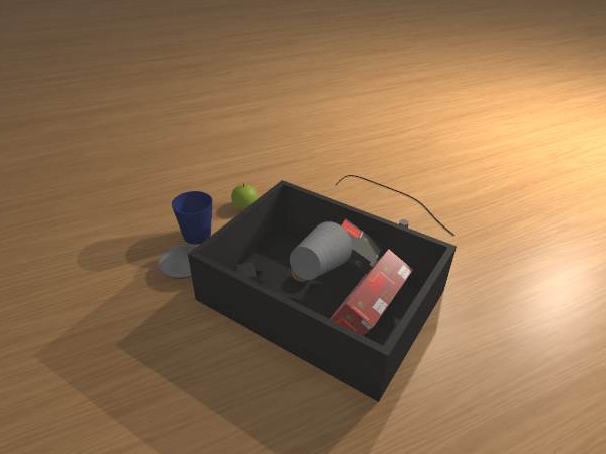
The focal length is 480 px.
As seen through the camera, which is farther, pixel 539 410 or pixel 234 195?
pixel 234 195

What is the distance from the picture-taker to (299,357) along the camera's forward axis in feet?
2.77

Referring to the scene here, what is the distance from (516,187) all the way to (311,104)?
2.440 feet

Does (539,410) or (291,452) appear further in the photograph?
(539,410)

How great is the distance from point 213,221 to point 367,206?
0.38 meters

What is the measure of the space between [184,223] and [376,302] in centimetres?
45.6

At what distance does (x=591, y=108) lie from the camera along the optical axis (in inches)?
66.89

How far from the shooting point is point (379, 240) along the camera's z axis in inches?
38.87

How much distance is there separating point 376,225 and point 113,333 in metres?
0.54

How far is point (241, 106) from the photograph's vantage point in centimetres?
165.9

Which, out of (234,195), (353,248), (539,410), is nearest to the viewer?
(539,410)

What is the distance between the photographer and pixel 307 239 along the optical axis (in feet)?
2.83

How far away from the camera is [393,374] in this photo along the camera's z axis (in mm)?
809

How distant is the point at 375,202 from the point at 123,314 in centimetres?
64.9

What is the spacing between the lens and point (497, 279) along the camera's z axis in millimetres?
1010

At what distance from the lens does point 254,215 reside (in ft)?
3.29

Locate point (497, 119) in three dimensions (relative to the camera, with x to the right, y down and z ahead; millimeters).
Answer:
(651, -360, 1614)

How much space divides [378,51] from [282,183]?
1341 mm

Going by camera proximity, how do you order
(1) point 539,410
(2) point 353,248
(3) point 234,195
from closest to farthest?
(1) point 539,410, (2) point 353,248, (3) point 234,195

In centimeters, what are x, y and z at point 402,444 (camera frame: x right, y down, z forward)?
(15.0, 32.6, 72.5)

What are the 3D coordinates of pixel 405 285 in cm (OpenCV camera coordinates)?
(21.0, 11.9, 98.6)

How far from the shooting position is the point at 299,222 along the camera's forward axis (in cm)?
109.5

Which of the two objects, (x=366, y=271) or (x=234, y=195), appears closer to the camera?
(x=366, y=271)
